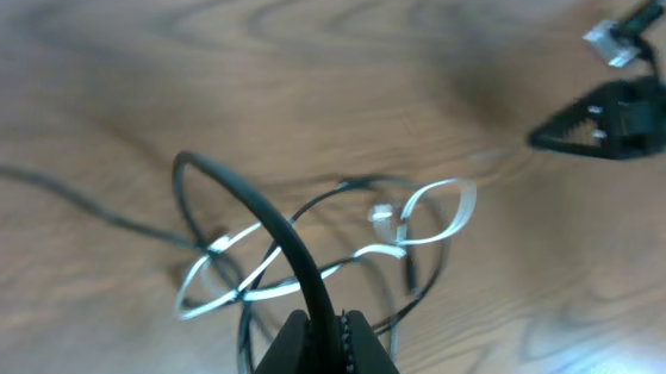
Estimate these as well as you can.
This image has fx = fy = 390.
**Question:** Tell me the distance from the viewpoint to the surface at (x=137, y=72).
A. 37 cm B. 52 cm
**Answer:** A

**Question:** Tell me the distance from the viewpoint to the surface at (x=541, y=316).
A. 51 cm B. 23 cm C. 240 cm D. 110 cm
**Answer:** A

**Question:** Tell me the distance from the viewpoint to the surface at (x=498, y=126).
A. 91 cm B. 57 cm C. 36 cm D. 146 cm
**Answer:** B

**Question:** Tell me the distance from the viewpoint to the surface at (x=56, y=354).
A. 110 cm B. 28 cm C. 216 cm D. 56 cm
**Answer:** B

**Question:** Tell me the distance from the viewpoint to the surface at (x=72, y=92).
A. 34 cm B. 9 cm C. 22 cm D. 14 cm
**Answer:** A

